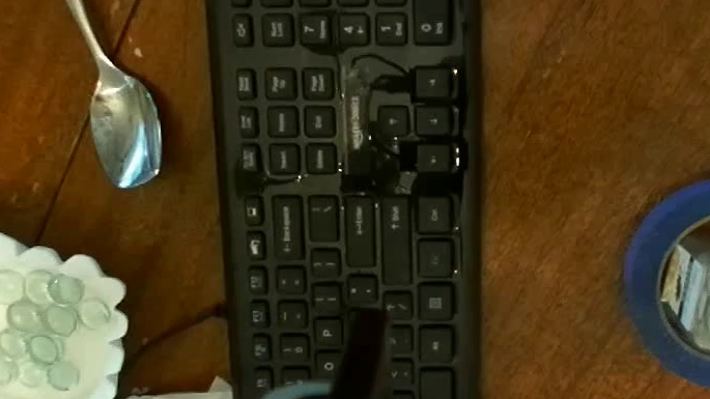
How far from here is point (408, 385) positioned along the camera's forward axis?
409mm

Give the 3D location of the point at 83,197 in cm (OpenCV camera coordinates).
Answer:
(-15.2, 0.0, 45.4)

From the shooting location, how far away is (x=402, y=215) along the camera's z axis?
39.7cm

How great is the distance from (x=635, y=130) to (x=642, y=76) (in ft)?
0.090

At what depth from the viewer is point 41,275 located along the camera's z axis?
46.2cm

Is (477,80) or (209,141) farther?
(209,141)

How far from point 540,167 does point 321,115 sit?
0.117m

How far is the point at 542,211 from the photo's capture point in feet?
1.313

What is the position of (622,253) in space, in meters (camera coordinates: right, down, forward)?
(0.144, 0.029, 0.394)

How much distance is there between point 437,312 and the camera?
0.402m

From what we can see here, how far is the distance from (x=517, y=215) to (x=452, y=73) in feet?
0.273

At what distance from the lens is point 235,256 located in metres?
0.416

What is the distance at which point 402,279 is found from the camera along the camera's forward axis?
15.80 inches

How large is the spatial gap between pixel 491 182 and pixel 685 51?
4.66 inches

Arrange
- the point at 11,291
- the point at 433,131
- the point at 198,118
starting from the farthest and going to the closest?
the point at 11,291
the point at 198,118
the point at 433,131

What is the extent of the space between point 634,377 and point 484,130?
6.32 inches

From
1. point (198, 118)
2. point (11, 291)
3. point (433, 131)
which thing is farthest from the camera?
point (11, 291)

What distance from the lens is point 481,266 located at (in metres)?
0.410

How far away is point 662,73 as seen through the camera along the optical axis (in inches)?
14.86

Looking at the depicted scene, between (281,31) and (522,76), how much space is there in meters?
0.124

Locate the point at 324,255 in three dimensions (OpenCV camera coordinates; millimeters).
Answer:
(-15, 30, 405)

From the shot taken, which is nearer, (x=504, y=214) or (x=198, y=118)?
(x=504, y=214)
